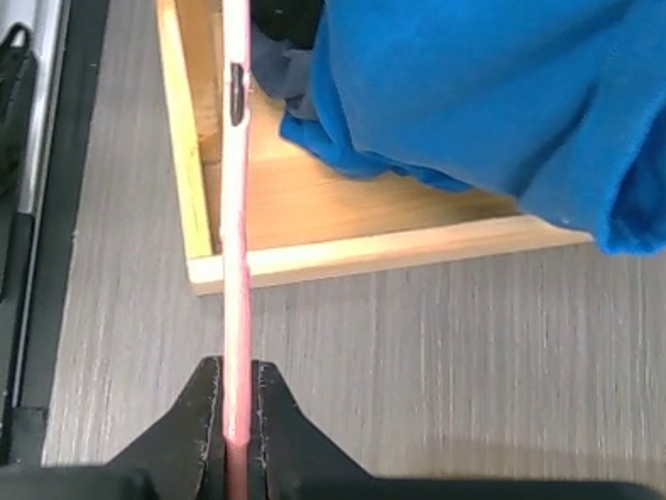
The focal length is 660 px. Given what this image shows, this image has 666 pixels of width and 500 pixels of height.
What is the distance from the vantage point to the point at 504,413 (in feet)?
1.58

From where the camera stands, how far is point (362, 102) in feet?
1.08

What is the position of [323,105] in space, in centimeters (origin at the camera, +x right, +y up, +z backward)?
(-0.7, 9.4, -44.4)

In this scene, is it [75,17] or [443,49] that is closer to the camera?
[443,49]

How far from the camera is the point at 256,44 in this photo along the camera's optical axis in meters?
0.48

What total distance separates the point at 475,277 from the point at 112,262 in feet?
0.88

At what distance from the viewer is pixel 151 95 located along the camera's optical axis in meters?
0.51

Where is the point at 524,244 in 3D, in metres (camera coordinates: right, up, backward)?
(0.134, 0.003, -0.487)

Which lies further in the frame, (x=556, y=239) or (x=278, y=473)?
(x=556, y=239)

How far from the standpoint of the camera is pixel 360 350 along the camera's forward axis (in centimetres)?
47.9

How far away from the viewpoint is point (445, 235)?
45.1 centimetres

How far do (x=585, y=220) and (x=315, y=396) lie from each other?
0.24 m

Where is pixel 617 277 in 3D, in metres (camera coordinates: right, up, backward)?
(0.211, -0.022, -0.519)

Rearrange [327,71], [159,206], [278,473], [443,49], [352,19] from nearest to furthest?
[278,473] → [443,49] → [352,19] → [327,71] → [159,206]

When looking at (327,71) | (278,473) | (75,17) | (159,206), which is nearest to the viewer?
(278,473)

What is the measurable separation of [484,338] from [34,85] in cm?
38.9

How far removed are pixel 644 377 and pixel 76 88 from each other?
0.48m

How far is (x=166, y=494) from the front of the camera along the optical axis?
7.0cm

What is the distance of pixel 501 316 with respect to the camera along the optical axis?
1.639ft

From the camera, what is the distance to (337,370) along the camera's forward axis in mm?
473

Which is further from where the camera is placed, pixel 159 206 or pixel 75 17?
pixel 75 17

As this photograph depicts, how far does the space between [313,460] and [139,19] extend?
0.51 m

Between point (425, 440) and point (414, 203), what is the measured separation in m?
0.17
